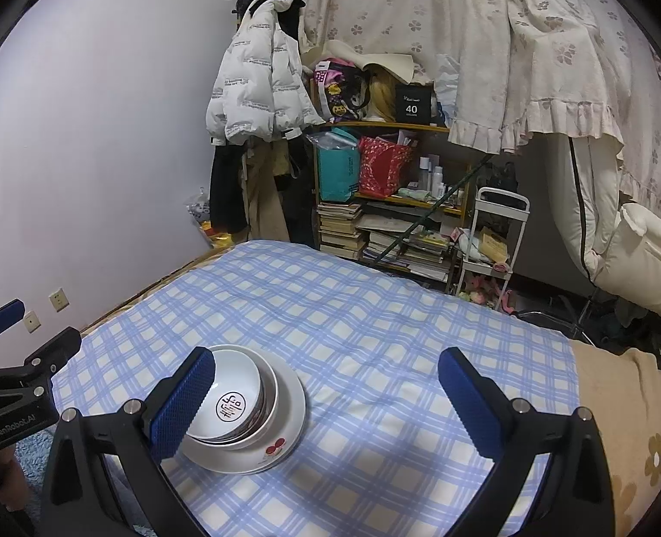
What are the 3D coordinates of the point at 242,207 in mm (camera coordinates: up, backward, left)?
(301, -1233, 432)

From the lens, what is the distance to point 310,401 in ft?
1.060

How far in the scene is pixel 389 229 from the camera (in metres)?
1.156

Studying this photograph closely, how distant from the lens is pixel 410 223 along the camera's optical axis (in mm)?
1158

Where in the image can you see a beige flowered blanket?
[621,418]

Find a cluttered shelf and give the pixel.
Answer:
(388,194)

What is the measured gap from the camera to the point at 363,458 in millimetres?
252

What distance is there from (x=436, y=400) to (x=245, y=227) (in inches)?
46.86

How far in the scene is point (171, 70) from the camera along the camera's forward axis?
879 mm

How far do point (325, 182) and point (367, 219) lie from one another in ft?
0.864

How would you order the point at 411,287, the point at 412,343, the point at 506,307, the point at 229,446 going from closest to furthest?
1. the point at 229,446
2. the point at 412,343
3. the point at 411,287
4. the point at 506,307

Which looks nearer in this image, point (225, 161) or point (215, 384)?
point (215, 384)

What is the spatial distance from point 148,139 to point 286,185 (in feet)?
2.506

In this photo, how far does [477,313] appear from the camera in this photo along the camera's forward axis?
466mm

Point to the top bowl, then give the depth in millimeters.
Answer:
(233, 401), 268 millimeters

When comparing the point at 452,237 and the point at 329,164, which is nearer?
the point at 452,237

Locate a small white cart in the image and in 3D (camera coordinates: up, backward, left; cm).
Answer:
(491,245), at (8.2, -81.2, -57.0)

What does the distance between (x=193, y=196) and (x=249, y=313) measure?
42.19 inches

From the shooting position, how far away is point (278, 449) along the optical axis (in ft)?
0.814

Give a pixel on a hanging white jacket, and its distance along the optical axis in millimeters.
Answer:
(259,73), 786 millimeters

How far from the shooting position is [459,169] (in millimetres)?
1077

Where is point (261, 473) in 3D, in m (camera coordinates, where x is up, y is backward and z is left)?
(-0.238, -0.233, 0.080)
